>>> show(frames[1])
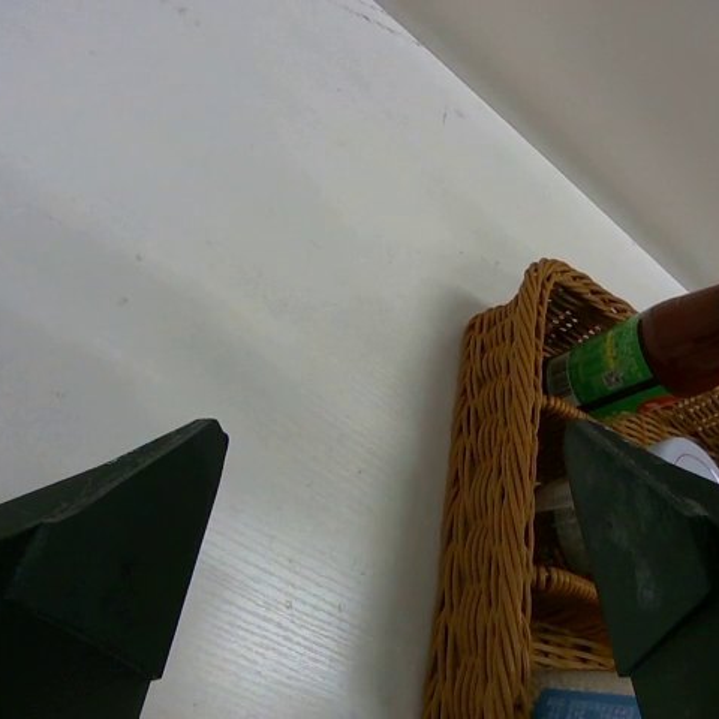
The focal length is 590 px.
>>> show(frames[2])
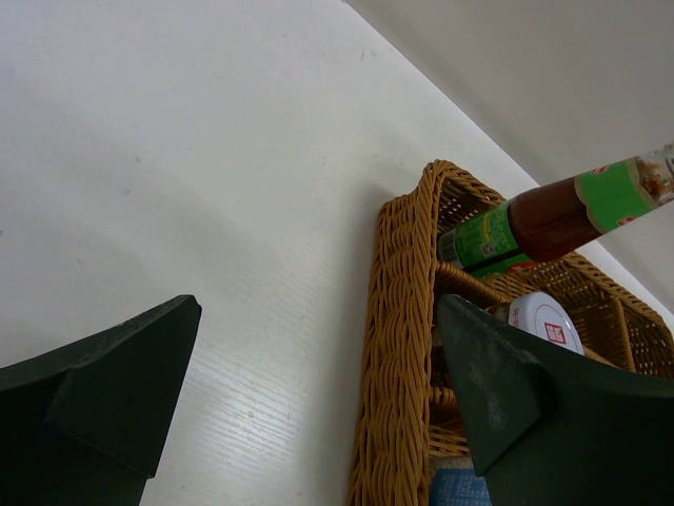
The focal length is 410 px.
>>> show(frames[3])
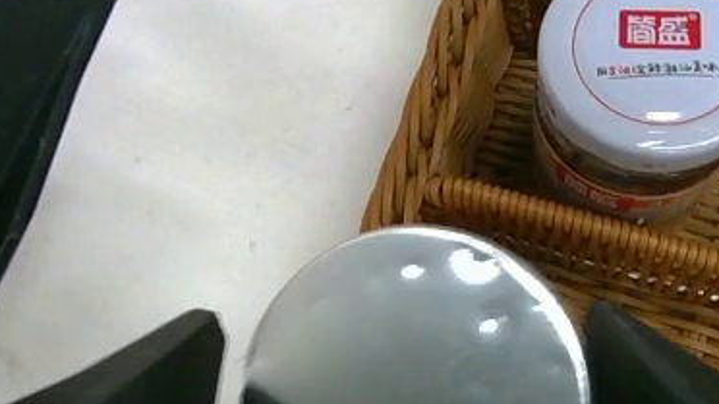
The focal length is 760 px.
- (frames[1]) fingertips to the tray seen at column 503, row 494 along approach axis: 1.5 inches
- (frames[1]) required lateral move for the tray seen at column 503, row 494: right
